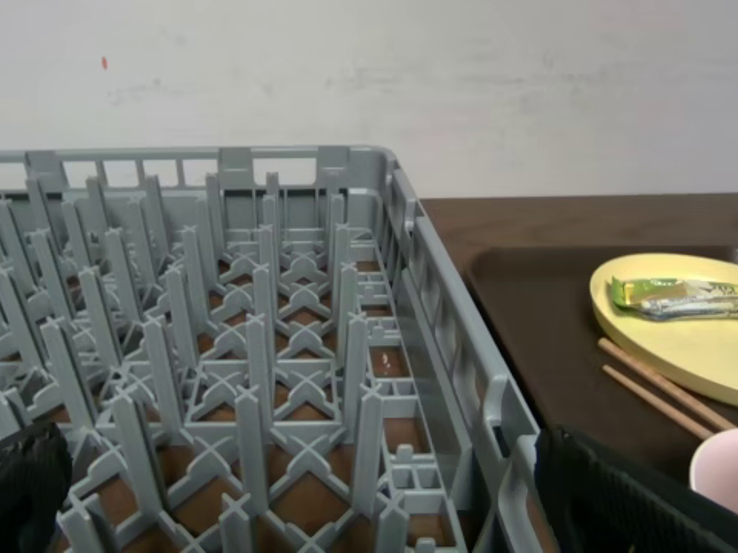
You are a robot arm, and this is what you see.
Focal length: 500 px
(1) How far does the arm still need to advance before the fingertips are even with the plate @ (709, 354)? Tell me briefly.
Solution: Looks like 22.5 cm.
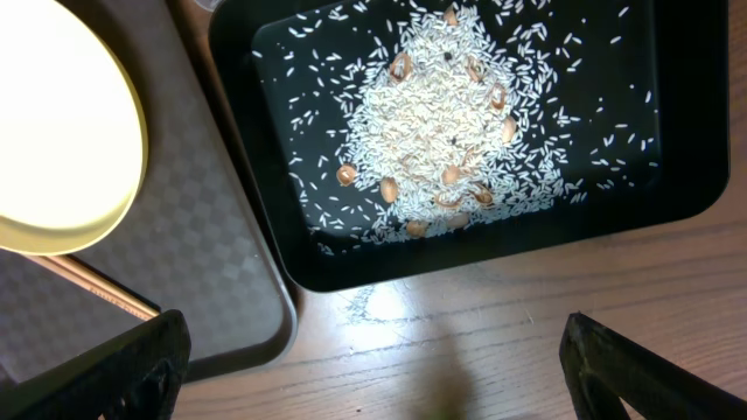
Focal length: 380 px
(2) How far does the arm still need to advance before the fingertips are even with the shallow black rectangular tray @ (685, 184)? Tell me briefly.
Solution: Looks like 15.2 cm.
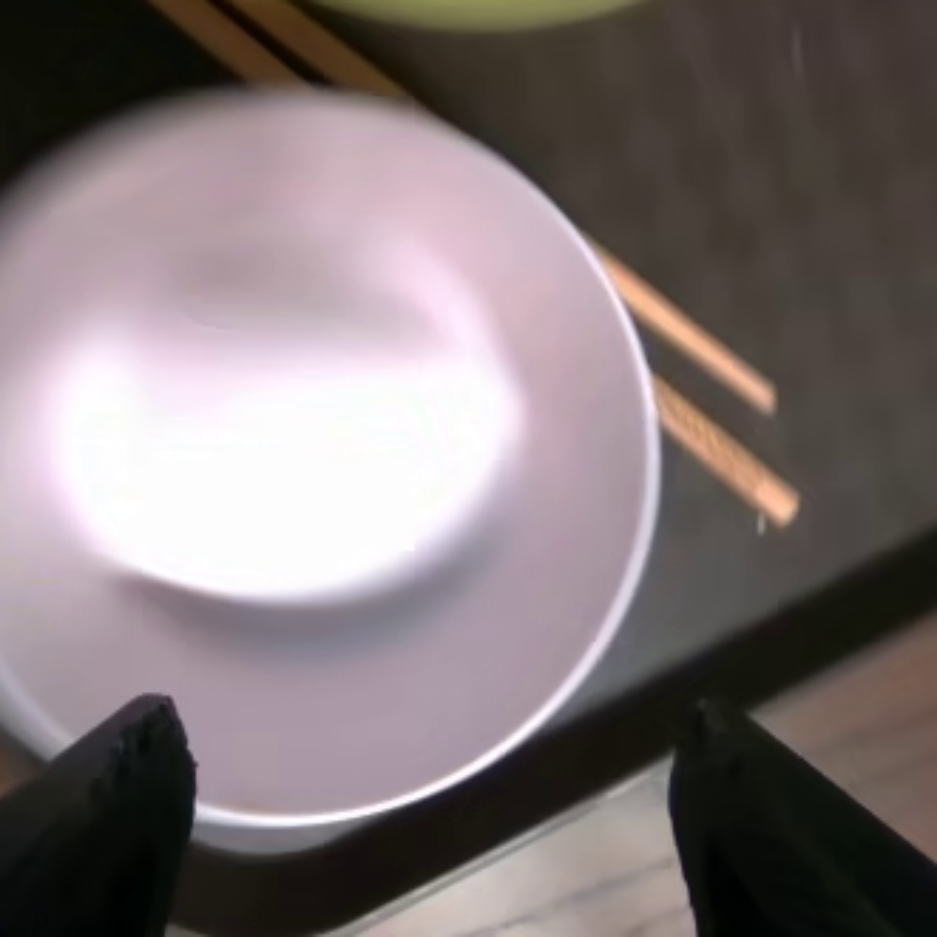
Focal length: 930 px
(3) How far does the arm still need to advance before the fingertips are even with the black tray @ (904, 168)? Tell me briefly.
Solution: Looks like 14.5 cm.
